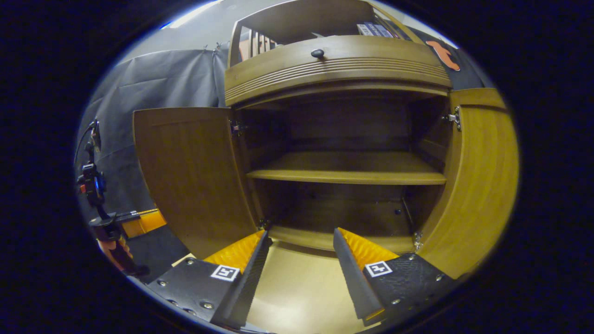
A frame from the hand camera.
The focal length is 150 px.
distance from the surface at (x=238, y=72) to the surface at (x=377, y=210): 693 mm
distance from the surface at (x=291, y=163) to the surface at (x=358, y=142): 262 mm
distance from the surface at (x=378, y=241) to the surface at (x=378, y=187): 267 mm
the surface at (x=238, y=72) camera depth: 296 mm
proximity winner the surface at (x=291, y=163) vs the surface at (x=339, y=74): the surface at (x=339, y=74)
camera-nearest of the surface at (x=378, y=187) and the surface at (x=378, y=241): the surface at (x=378, y=241)
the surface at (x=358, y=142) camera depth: 502 mm
